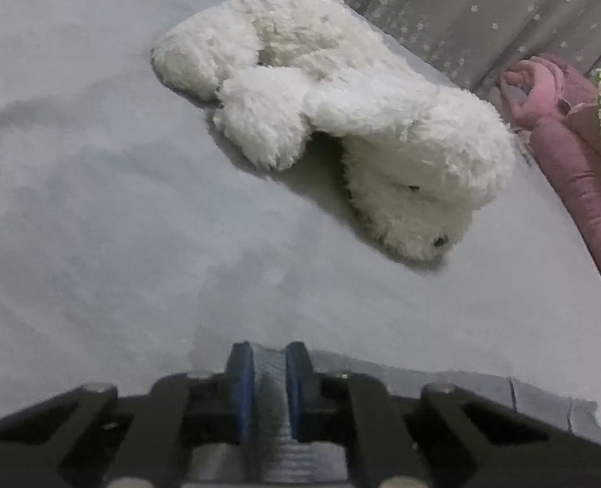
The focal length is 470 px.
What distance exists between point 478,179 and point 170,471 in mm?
269

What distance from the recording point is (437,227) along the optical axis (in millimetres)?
311

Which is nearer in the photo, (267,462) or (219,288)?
(267,462)

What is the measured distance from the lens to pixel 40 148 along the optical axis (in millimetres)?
187

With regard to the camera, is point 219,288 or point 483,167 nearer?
point 219,288

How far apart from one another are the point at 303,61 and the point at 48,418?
29.9 centimetres

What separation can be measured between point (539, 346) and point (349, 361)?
0.763ft

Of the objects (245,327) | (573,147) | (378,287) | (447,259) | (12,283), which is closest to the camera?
(12,283)

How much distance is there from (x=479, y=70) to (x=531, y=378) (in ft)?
6.396

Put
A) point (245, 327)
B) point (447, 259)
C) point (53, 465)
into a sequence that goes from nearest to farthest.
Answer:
point (53, 465), point (245, 327), point (447, 259)

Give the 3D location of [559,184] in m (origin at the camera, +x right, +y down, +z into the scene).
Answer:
(0.587, -0.134, 0.936)

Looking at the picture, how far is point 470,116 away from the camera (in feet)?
0.919

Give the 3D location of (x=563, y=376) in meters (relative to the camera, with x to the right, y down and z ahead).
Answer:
(0.226, 0.112, 0.343)

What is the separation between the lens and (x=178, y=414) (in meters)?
0.081

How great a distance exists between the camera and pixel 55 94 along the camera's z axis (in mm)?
218

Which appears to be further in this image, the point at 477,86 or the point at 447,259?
the point at 477,86

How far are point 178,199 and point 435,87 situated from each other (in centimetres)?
18.0

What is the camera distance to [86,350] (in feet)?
0.461

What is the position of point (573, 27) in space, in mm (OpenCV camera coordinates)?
(1260, -977, 1699)

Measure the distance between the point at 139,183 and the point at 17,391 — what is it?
0.120m

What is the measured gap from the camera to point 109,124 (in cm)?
22.8

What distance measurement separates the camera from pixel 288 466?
0.144 m

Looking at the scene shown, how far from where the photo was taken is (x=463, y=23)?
1.808 metres
